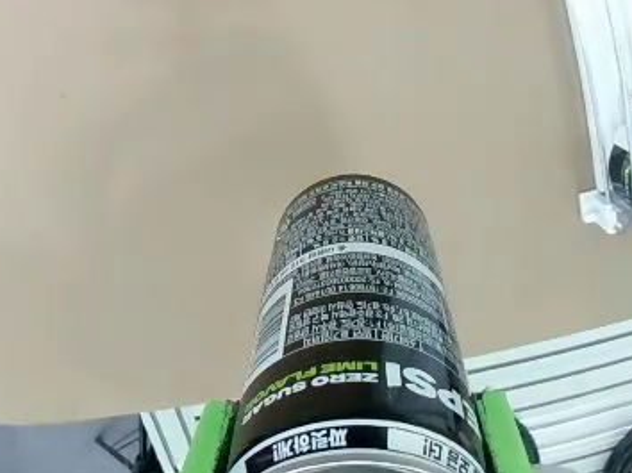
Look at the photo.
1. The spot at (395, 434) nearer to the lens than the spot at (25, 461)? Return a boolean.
true
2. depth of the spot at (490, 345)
about 0.456 m
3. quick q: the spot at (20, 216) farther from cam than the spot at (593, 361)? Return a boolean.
false
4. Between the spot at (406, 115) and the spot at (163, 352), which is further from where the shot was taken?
the spot at (163, 352)
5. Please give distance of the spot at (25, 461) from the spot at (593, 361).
about 1.595 m
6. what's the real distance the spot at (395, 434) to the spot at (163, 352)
about 0.389 m
